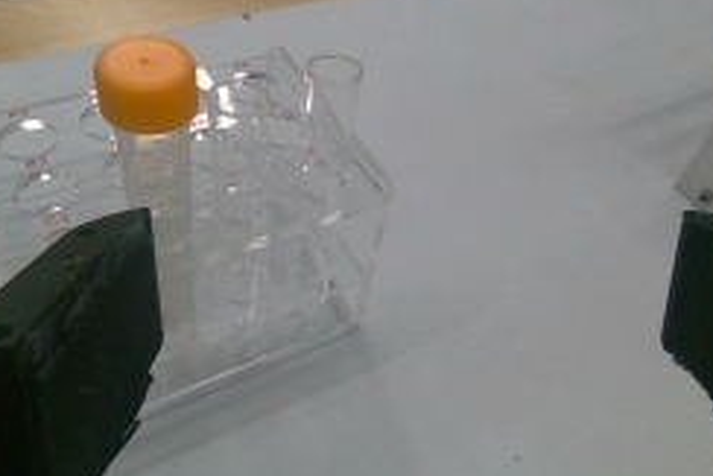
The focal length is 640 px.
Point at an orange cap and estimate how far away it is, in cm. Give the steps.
Pixel: (144, 65)
Edges: (97, 86), (194, 86)
Size in the image = 194 − 97 = 97 px
True size ≈ 1.9 cm
Depth = focal length × true size ÷ size in the image = 640 × 1.9 ÷ 97 = 12.5 cm
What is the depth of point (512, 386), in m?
0.231
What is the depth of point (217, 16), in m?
0.411
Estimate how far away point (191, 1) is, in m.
0.418
